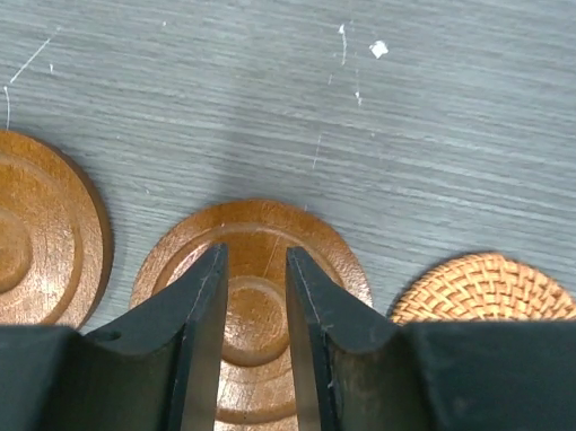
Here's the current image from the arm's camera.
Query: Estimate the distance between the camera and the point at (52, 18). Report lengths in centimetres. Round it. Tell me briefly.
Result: Somewhere near 20 cm.
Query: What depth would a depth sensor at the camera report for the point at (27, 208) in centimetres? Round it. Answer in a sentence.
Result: Its depth is about 19 cm.
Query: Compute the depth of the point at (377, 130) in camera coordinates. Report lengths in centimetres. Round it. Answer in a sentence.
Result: It's 21 cm away.
